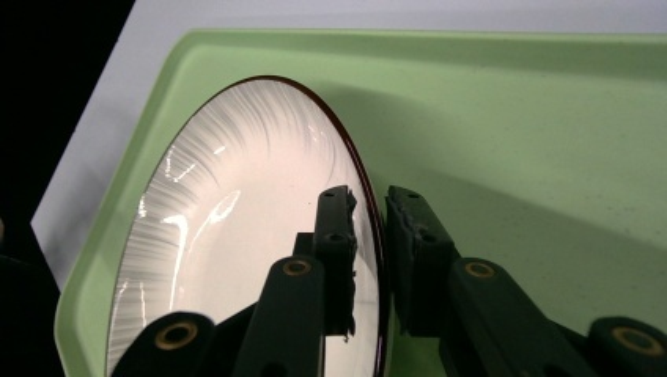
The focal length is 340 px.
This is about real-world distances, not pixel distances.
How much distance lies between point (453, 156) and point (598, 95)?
46 mm

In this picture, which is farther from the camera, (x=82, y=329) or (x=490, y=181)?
(x=82, y=329)

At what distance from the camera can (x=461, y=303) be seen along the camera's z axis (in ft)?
0.203

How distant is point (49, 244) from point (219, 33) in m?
0.320

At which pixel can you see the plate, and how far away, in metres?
(236, 236), 0.188 metres

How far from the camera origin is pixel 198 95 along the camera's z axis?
0.261 metres

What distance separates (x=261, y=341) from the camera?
0.051 m

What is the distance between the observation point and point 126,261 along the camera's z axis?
20.4 cm

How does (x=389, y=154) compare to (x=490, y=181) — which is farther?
(x=389, y=154)

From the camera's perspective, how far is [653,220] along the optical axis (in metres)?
0.090

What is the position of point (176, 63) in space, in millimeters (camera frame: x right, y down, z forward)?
(-130, -104, 285)

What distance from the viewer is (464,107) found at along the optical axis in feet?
0.420

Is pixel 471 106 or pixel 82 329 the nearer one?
pixel 471 106

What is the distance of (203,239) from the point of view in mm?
203

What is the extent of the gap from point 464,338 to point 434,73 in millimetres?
108

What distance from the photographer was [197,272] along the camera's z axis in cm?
20.1

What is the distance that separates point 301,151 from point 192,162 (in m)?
0.075

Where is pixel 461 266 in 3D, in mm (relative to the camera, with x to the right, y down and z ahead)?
(26, 16, 68)
